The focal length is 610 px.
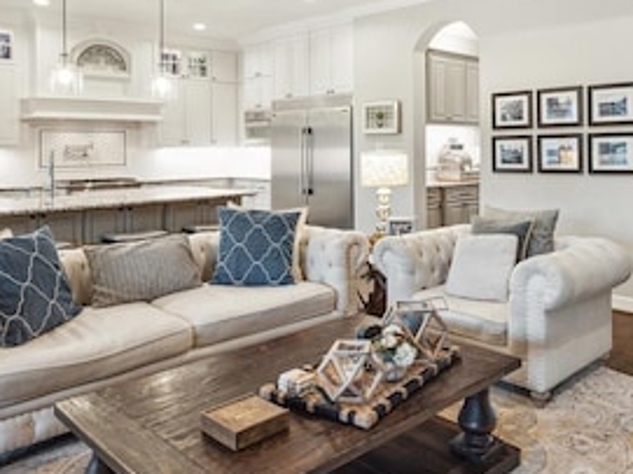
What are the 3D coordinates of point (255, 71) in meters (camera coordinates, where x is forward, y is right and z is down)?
(8.02, -0.77, -2.22)

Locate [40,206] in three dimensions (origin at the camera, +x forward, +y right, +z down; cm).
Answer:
(471, -195, -26)

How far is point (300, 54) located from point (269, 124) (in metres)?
0.99

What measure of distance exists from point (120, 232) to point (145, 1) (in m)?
2.54

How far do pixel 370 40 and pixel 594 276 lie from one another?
396 cm

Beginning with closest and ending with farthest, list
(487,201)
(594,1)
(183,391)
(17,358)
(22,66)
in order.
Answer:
(183,391) → (17,358) → (594,1) → (487,201) → (22,66)

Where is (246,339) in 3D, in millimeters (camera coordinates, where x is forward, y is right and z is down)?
(3403, -341, 507)

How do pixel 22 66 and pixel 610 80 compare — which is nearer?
pixel 610 80

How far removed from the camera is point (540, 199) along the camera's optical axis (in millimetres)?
5001

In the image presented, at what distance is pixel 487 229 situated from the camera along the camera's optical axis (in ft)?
12.2

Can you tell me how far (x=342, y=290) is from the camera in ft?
12.6

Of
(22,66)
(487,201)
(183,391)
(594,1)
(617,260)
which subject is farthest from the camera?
(22,66)

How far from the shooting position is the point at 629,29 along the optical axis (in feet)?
13.8

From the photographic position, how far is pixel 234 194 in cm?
587

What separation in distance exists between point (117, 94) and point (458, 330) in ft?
18.8

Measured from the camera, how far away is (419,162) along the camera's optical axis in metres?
5.97

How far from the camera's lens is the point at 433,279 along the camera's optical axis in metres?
3.72

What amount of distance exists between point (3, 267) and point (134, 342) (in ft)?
2.22

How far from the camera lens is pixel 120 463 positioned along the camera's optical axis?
6.18 ft

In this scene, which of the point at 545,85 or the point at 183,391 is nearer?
the point at 183,391

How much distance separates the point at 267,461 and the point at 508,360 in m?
1.12

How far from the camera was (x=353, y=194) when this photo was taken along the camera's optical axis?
665 centimetres

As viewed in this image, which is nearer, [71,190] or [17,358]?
[17,358]
